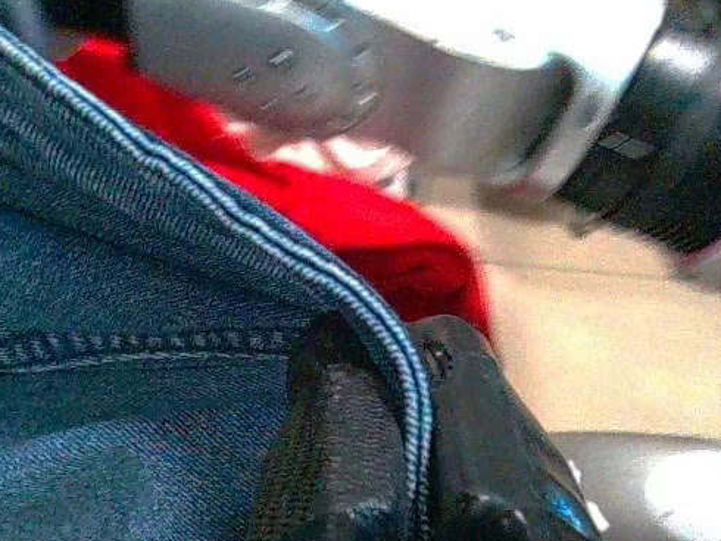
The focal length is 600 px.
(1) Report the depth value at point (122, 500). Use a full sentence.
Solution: The camera sees point (122, 500) at a depth of 0.113 m.
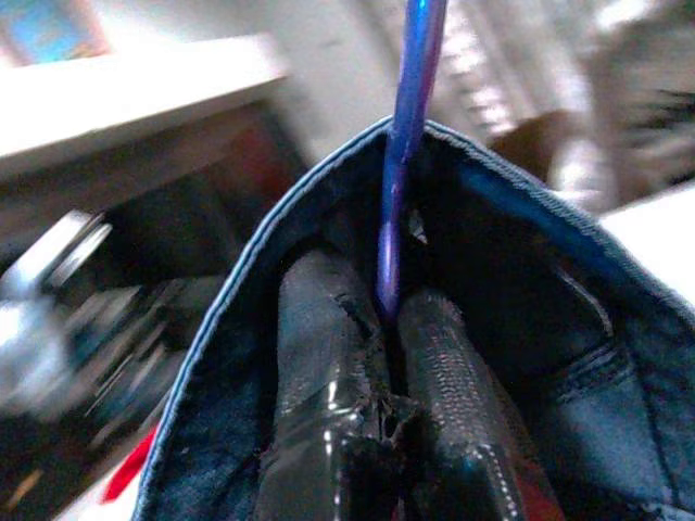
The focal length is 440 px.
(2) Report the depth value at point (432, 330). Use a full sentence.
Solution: The camera sees point (432, 330) at a depth of 0.067 m.
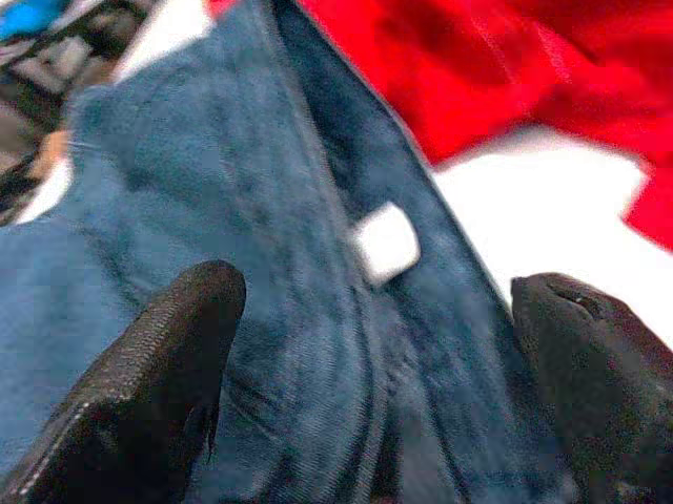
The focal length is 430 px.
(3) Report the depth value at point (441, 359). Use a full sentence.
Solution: The camera sees point (441, 359) at a depth of 0.111 m.
